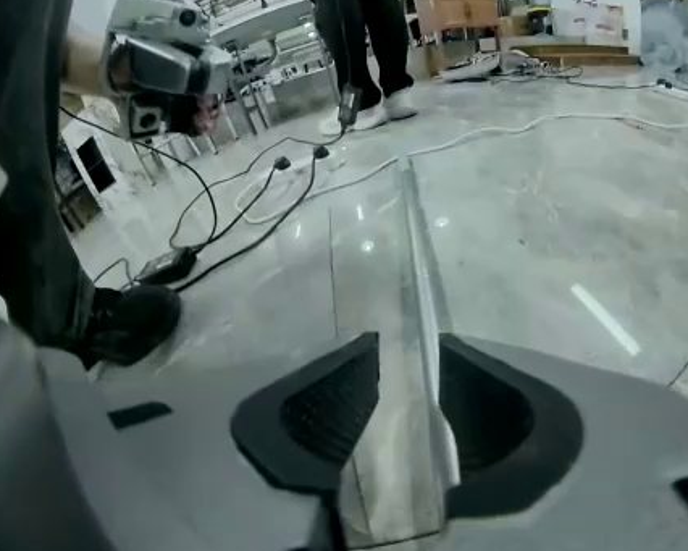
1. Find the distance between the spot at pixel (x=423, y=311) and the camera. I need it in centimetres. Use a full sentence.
The range from the camera to the spot at pixel (x=423, y=311) is 21.5 centimeters.
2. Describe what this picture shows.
A gripper with two dark fingers is around one end of a long, thin, pale object above a shiny grey floor, with cables and the legs of people nearby.
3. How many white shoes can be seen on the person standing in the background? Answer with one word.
Two
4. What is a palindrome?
A palindrome is a word or phrase that reads the same forwards and backwards, such as "level".
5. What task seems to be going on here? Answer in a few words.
Gripping a long, thin strip or rod
